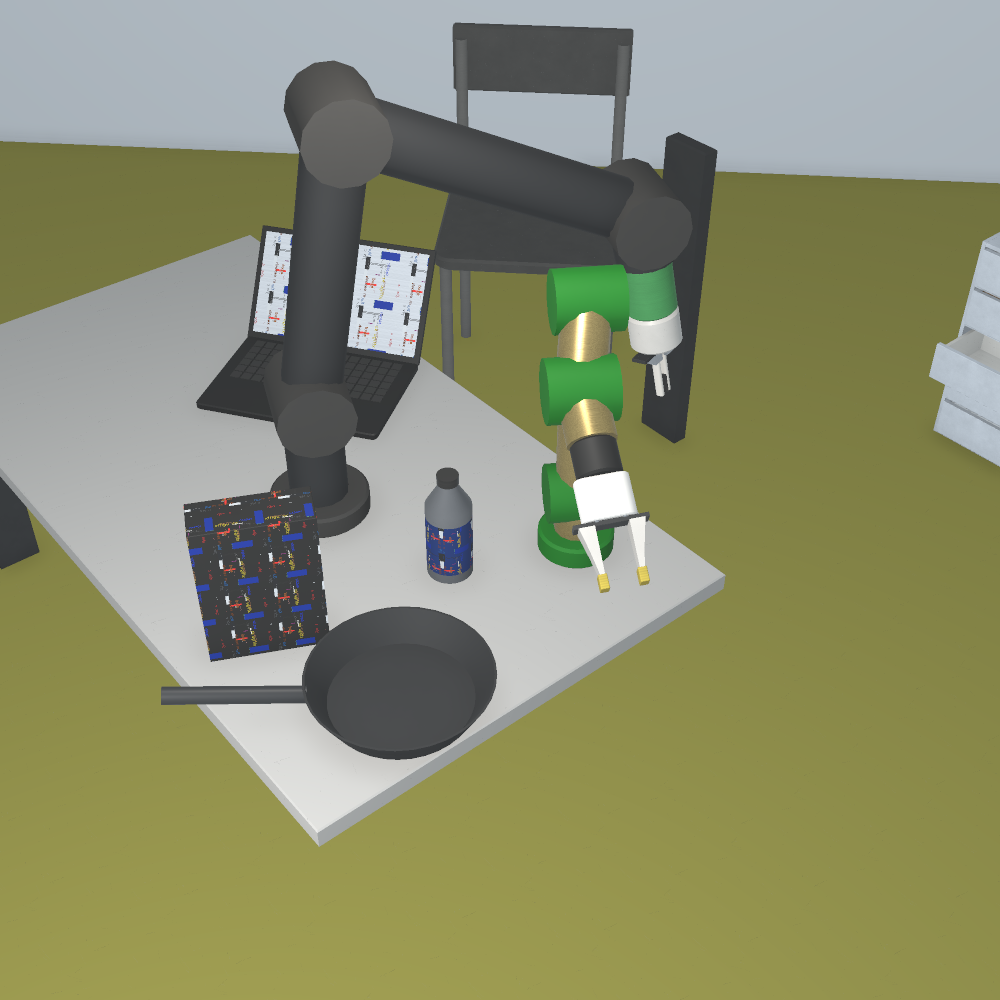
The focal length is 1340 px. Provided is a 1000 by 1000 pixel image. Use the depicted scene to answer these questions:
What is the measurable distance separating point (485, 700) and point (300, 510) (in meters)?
0.322

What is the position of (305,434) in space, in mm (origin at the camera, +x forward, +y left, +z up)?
(1795, 261, 88)

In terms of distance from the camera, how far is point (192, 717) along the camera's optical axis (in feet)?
8.523

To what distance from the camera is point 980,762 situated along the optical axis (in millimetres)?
2517

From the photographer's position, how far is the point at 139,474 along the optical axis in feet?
6.615

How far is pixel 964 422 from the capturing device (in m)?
3.220

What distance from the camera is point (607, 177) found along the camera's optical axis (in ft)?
5.795

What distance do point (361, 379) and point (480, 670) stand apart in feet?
2.244

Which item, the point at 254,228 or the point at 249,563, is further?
the point at 254,228

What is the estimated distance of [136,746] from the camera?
2.542m

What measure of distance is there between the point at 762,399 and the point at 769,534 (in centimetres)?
52.8

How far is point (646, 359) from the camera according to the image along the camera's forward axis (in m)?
1.925

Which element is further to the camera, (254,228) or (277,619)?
(254,228)

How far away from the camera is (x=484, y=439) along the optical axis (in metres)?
2.086

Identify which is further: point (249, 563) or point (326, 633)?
point (326, 633)

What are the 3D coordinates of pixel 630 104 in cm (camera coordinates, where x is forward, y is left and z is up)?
(429.3, -41.9, 127.1)

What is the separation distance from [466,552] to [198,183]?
9.544ft

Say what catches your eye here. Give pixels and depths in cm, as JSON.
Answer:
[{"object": "pan", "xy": [382, 682], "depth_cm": 168.9}, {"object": "box", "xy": [257, 572], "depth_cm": 164.3}]
